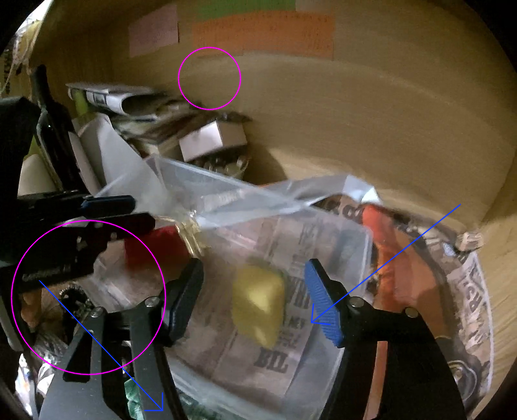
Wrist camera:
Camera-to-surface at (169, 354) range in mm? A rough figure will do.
roughly 133 mm
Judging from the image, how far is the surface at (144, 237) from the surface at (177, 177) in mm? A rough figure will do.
roughly 90 mm
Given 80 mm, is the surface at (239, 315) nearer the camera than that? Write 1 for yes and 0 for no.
0
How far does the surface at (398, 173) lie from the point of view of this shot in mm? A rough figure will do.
roughly 217 mm
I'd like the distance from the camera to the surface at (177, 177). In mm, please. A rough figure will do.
roughly 241 mm
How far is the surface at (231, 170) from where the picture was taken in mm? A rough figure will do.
roughly 262 mm
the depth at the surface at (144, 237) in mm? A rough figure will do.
roughly 193 mm
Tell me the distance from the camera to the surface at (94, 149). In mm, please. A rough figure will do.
roughly 217 mm
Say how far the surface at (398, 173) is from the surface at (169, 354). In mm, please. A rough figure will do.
roughly 338 mm
